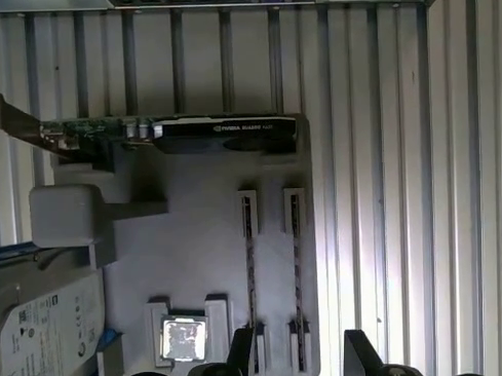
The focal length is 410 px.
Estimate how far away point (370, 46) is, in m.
0.323
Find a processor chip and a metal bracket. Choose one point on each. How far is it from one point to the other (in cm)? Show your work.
Processor chip: at (183, 337), depth ~ 31.8 cm
Metal bracket: at (10, 119), depth ~ 21.1 cm
Gap across the image ~ 16.1 cm
Depth gap = 31.8 - 21.1 = 10.7 cm
Total distance = sqrt(gap across the image**2 + depth gap**2) = sqrt(16.1**2 + 10.7**2) = 19.3 cm
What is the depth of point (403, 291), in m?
0.335
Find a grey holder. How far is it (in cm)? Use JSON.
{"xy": [198, 232], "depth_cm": 32.4}
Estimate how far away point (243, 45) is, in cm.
32.1
